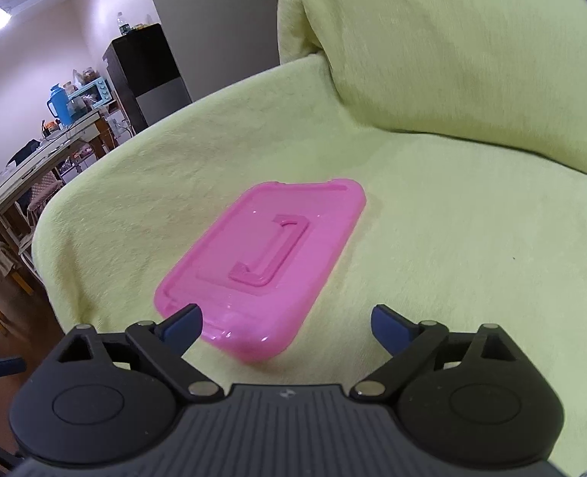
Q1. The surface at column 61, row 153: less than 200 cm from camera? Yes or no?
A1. yes

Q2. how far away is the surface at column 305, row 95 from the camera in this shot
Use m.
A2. approximately 0.457 m

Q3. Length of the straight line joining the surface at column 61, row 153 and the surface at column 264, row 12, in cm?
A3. approximately 161.7 cm

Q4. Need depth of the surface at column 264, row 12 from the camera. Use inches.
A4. approximately 60.2 in

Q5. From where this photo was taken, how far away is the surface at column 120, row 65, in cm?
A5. approximately 106.1 cm

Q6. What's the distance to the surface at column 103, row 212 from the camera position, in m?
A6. approximately 0.270 m

